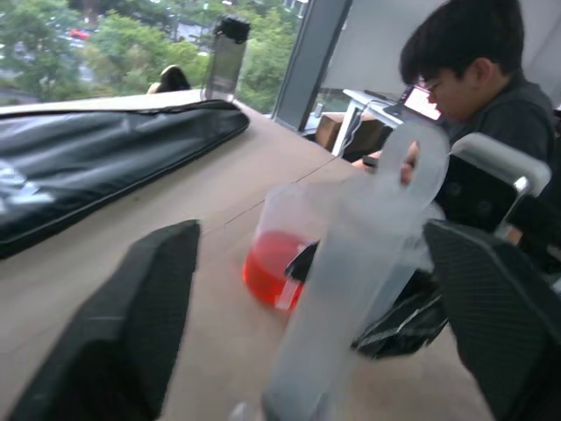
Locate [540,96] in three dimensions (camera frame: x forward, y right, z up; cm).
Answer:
(78.0, 57.2, 26.4)

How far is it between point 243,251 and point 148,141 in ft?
0.71

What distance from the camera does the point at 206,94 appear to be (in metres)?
0.70

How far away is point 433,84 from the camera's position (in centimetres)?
82.7

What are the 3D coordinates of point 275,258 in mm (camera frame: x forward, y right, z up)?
(346, -9, -44)

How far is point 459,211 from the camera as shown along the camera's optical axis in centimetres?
17.3

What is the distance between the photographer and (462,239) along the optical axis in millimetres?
83

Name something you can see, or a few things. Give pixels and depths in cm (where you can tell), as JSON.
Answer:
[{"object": "syringe", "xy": [369, 237]}, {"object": "person", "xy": [491, 96], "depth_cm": 79.8}]

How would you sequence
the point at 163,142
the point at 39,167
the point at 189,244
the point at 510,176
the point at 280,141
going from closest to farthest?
1. the point at 189,244
2. the point at 510,176
3. the point at 39,167
4. the point at 163,142
5. the point at 280,141

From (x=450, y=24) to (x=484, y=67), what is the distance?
119 mm

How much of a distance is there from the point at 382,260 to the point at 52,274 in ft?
0.96

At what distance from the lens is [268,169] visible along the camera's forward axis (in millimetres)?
592

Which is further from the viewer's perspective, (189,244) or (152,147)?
(152,147)

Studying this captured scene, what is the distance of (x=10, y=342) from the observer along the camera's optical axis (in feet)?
0.81

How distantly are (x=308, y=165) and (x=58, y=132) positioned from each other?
407 mm

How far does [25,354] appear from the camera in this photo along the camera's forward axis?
0.800 ft

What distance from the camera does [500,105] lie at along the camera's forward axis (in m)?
0.78

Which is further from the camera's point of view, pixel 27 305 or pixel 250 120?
pixel 250 120
